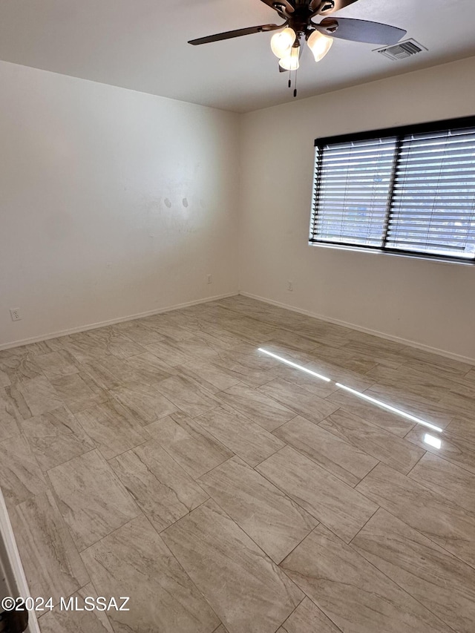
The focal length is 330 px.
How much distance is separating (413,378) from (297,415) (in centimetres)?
118

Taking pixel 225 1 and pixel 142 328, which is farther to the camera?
pixel 142 328

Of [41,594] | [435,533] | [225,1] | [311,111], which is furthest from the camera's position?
[311,111]

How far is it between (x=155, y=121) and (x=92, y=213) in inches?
49.8

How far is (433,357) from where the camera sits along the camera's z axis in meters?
3.10

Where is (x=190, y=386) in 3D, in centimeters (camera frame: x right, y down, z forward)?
(-37, 55, 258)

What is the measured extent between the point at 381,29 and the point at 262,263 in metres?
3.15

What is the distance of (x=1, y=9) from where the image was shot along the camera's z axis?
6.25 feet

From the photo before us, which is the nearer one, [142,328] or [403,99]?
[403,99]

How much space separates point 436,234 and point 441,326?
0.86 m

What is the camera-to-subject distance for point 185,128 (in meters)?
3.92

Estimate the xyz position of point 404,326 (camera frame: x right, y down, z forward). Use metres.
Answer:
(1.71, 0.10, 3.34)

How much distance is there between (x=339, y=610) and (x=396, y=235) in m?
3.05

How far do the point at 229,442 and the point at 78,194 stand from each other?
2861mm

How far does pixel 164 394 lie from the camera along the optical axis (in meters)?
2.46

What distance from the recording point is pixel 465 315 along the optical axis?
292cm

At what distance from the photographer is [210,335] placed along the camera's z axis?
3.56m

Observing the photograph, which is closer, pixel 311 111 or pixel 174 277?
pixel 311 111

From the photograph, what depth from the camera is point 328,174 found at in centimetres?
369

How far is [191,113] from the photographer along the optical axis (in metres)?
3.93

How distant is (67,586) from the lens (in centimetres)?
123

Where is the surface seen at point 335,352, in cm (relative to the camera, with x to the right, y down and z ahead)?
(95, 35, 318)

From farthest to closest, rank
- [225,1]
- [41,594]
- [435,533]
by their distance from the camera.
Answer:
1. [225,1]
2. [435,533]
3. [41,594]
